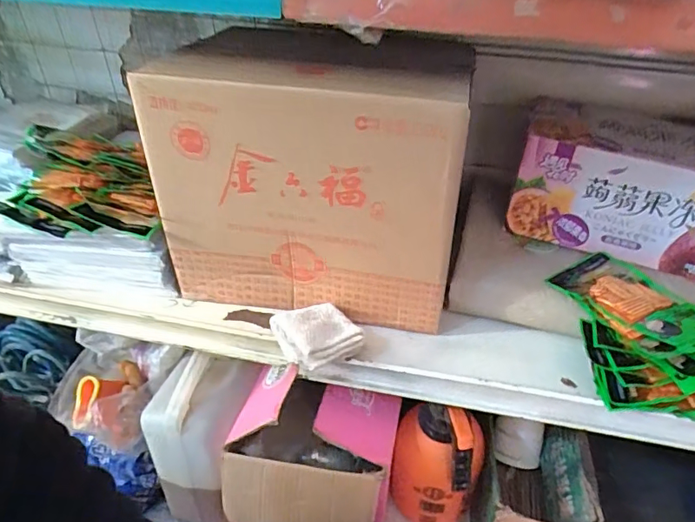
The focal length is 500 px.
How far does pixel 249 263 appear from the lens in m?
0.61

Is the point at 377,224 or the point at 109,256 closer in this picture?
the point at 377,224

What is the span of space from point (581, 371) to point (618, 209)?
0.20 metres

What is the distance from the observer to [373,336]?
2.031 ft

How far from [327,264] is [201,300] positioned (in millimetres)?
181

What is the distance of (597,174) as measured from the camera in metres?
0.56

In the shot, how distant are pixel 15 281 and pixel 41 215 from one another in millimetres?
116

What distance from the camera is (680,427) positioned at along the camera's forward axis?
495mm

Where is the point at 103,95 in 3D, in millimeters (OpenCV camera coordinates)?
(-428, -293, 924)

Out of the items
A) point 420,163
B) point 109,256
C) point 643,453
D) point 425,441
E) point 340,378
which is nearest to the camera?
point 420,163

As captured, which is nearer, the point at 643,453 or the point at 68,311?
the point at 68,311

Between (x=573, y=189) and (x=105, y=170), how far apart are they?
572 mm

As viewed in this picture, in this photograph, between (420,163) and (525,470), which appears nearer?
(420,163)

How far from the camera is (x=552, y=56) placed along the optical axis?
0.55 meters

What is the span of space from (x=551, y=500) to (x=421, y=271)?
41.4 centimetres

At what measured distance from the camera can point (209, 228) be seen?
590 millimetres

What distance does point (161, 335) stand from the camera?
24.97 inches

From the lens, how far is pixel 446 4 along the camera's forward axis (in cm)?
38.5

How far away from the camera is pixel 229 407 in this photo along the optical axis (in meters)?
0.69

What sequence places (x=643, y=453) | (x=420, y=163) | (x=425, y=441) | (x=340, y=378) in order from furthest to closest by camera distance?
(x=643, y=453), (x=425, y=441), (x=340, y=378), (x=420, y=163)

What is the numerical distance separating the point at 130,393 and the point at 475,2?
679 millimetres

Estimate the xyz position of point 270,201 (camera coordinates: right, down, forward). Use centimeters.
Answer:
(-8.1, -6.4, 54.4)

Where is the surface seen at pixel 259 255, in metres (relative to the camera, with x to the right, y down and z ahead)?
(-0.103, -0.007, 0.604)
